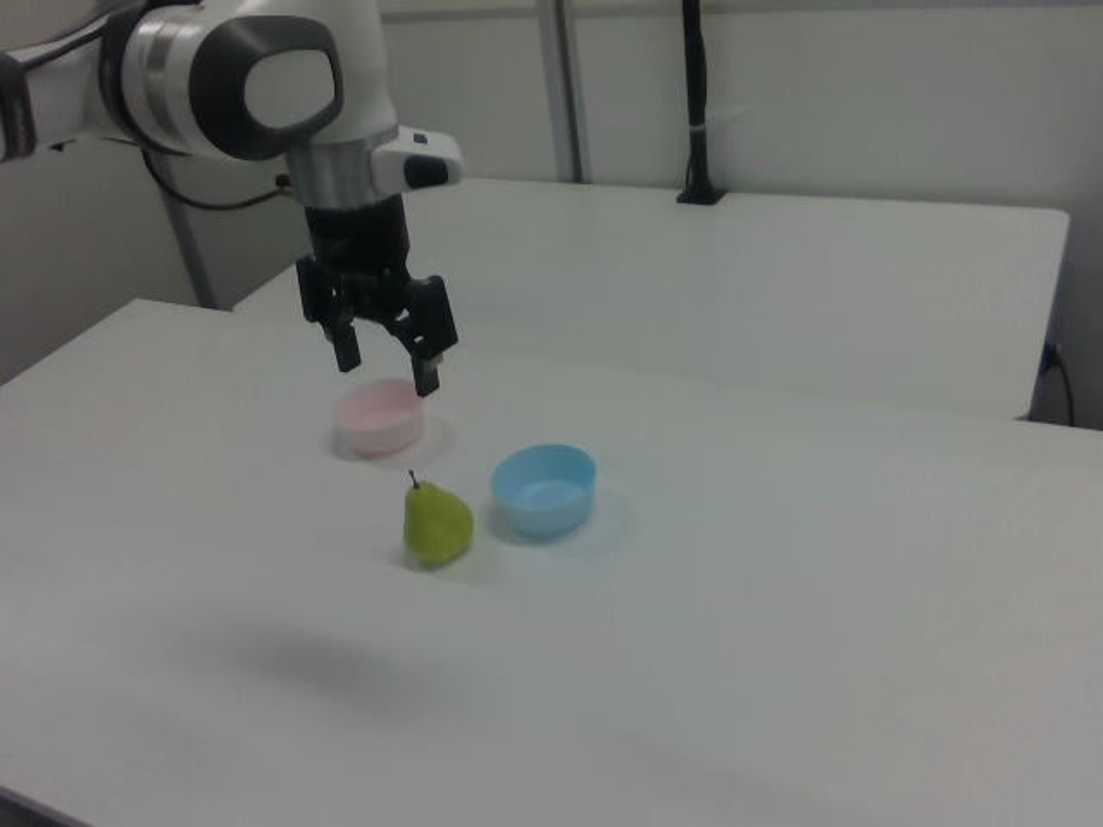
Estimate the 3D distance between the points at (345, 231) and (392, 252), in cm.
4.0
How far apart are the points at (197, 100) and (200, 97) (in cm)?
0.3
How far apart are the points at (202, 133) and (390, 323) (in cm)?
21.8
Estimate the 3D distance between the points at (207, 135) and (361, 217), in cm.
14.6
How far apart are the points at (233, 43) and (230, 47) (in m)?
0.004
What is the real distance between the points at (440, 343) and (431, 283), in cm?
4.9
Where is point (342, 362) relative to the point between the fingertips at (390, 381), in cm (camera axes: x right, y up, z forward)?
-4.3, 1.7, 1.1
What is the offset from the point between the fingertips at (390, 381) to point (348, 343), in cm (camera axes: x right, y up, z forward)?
-3.8, 3.3, 1.1
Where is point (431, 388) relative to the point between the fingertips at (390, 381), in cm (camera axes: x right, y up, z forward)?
4.0, -0.7, -4.0
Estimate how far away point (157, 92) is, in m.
0.668
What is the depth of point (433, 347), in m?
0.820
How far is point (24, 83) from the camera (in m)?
0.663
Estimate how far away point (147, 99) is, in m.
0.677
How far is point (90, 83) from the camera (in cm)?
70.1
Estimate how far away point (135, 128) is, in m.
0.709
